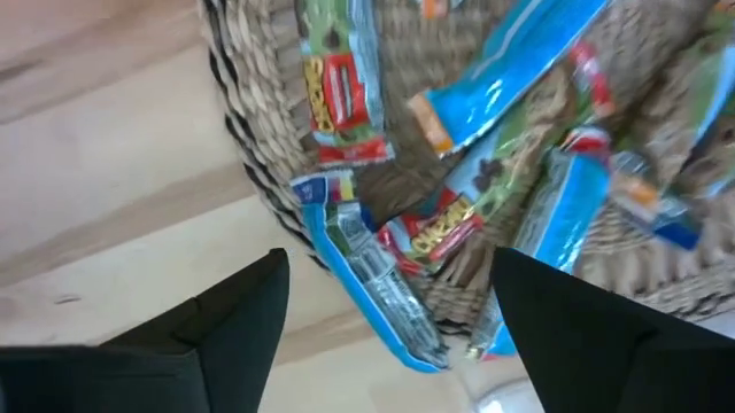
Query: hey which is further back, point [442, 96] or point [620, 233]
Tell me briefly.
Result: The farther one is point [620, 233].
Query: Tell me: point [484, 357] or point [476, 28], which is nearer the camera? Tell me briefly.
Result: Should be point [476, 28].
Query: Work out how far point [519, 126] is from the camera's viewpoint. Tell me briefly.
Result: Looks like 6.5 inches.
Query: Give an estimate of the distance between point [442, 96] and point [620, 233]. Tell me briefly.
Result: 5.4 inches or so.
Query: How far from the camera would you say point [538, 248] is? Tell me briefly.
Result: Its depth is about 7.3 inches.
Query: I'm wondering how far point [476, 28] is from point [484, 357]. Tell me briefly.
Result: Close to 6.9 inches.
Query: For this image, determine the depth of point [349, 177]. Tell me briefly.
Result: 6.6 inches, roughly.
